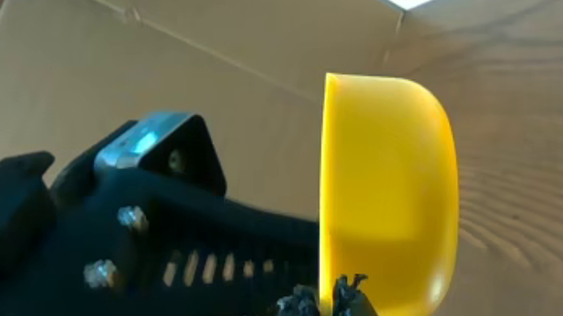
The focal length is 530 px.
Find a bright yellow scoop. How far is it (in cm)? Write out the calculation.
Location: (390, 213)
Endpoints: (320, 199), (458, 203)
Apparent size = sqrt((458 - 320)**2 + (203 - 199)**2) = 138 px
Real size ~ 3.0 cm
Distance = focal length * real size / apparent size = 530 * 3.0 / 138 = 11.5 cm
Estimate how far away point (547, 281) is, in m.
0.419
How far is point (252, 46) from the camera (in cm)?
86.3
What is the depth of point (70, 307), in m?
0.111
